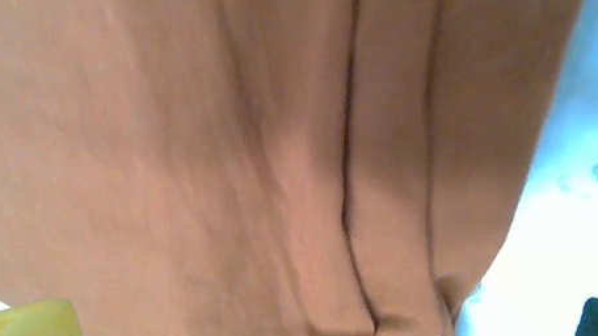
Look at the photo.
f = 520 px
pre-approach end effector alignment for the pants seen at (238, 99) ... Left 3.3 centimetres, then up 0.2 centimetres
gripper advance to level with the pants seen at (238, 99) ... 10.4 centimetres
